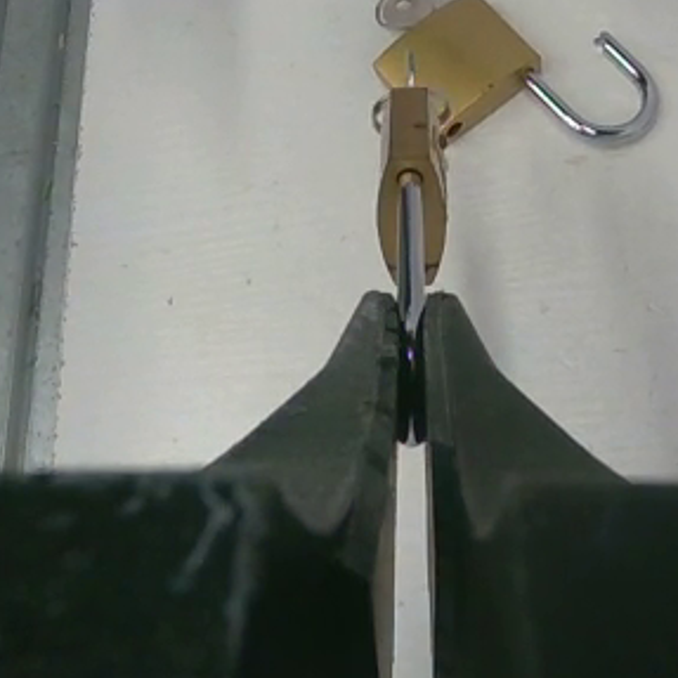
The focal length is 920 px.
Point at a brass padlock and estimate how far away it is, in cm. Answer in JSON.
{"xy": [459, 53], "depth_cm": 32.8}
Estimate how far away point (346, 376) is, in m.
0.106
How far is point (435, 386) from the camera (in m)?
0.102
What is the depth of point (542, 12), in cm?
34.9
